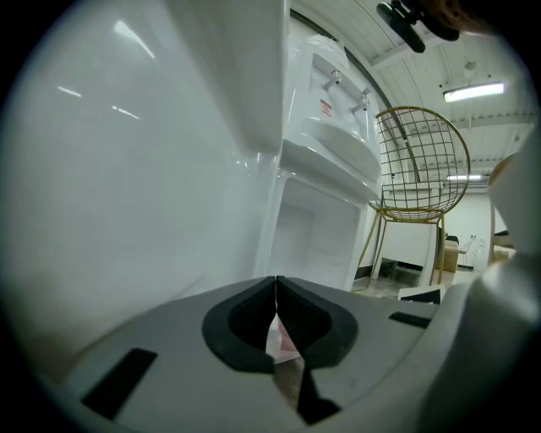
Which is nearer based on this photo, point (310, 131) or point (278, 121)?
point (278, 121)

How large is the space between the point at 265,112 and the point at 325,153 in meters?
0.12

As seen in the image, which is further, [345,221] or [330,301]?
[345,221]

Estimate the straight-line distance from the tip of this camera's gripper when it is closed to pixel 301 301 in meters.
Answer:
0.04

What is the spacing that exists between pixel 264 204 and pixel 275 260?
28.0 centimetres

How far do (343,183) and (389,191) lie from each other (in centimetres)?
106.9

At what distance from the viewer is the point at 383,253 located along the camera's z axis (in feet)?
2.69

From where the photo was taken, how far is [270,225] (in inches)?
7.40

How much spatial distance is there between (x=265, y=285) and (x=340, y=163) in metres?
0.21

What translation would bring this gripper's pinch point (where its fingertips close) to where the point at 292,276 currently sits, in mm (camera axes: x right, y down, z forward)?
(58, 151, 291)

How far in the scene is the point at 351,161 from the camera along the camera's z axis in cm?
19.3

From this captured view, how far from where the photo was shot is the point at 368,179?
227mm

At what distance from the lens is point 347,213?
0.32 metres

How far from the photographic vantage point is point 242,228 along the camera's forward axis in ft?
0.44

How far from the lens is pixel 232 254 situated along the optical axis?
0.13 metres

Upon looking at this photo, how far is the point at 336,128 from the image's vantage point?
6.22 inches

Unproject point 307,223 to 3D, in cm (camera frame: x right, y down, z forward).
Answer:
(11.7, 2.8, 41.9)

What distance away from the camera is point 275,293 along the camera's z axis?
98mm

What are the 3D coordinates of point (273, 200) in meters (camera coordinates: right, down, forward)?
(0.002, -0.022, 0.189)

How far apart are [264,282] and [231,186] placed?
0.299 feet

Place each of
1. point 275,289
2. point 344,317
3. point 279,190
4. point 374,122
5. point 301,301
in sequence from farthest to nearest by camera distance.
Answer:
point 374,122 > point 279,190 > point 275,289 > point 301,301 > point 344,317

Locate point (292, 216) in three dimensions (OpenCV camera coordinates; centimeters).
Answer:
(6.5, 0.2, 40.0)

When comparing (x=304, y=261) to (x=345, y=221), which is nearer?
(x=345, y=221)

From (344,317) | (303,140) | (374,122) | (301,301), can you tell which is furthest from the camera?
(374,122)

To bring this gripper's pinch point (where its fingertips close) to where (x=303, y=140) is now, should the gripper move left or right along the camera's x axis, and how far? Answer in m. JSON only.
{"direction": "right", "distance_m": 0.035}

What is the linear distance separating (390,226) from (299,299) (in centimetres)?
119.6

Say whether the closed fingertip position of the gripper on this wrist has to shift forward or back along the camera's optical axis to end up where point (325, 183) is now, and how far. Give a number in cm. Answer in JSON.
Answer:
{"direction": "forward", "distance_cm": 12.4}
